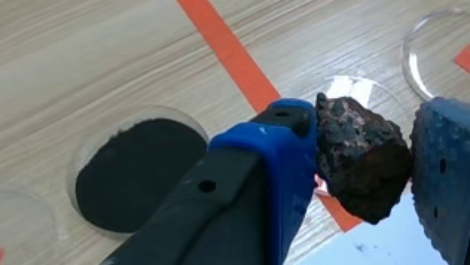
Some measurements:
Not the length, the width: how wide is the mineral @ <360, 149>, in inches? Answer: Looks like 0.9 inches.
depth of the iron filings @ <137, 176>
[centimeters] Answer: 35.9 centimeters.
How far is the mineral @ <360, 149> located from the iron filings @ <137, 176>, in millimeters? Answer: About 254 millimeters.
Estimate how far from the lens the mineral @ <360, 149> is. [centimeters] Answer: Roughly 13.7 centimeters.
